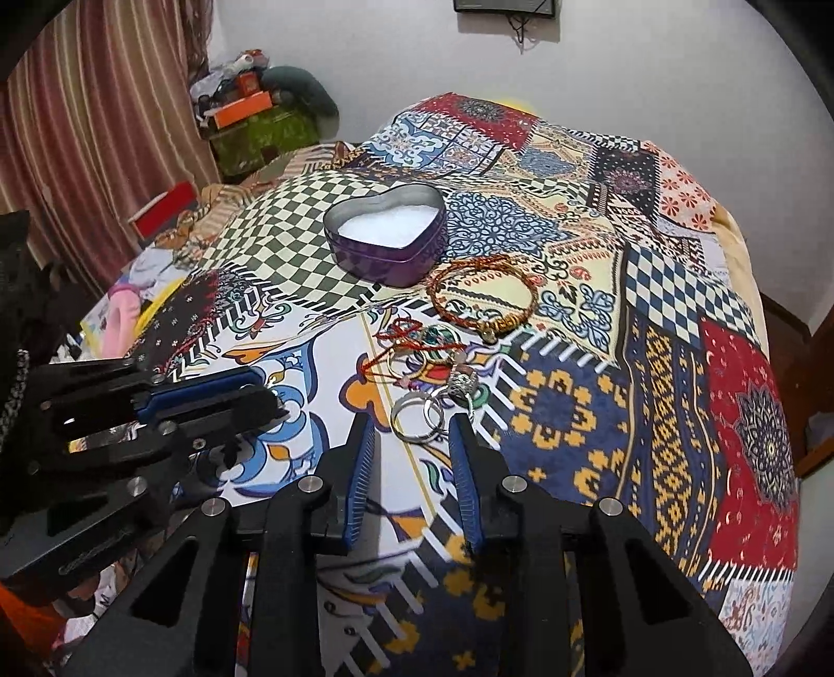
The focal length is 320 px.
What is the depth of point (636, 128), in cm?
81.8
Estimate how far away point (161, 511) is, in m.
0.066
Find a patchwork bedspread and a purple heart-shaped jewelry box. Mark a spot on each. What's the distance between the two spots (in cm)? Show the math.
Patchwork bedspread: pixel (635, 389), depth ≈ 13.4 cm
Purple heart-shaped jewelry box: pixel (392, 266), depth ≈ 21.7 cm
Offset across the image ≈ 14.8 cm
Depth offset = 21.7 − 13.4 = 8.3 cm
Distance = √(offset across the image² + depth offset²) = √(14.8² + 8.3²) = 17.0 cm
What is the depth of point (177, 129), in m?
1.088
